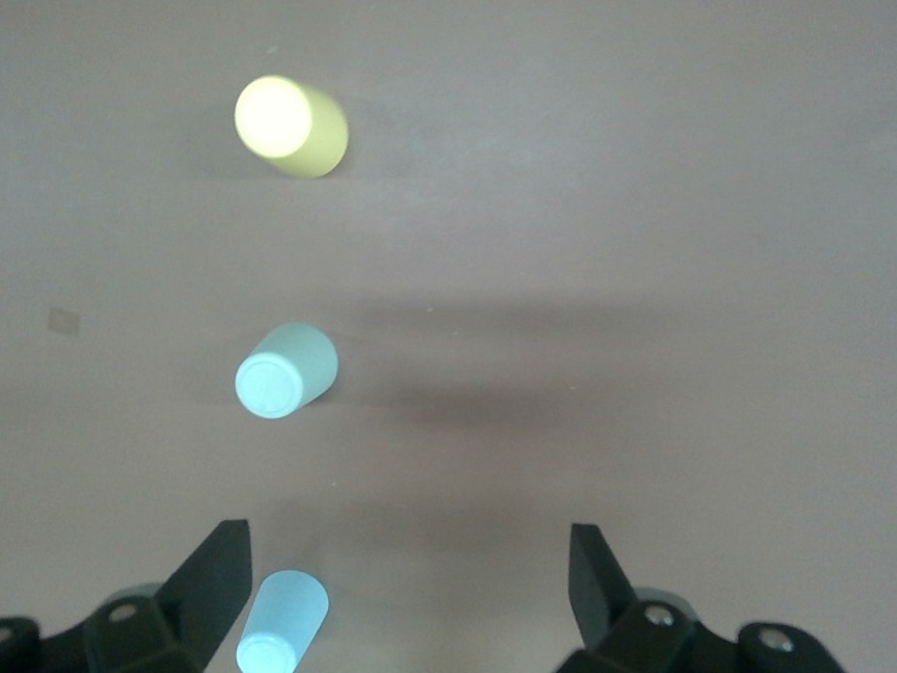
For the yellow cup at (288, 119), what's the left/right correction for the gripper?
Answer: 10.6 centimeters left
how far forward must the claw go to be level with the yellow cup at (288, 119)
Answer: 25.3 centimeters
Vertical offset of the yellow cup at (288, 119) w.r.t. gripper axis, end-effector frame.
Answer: 19.1 centimeters up
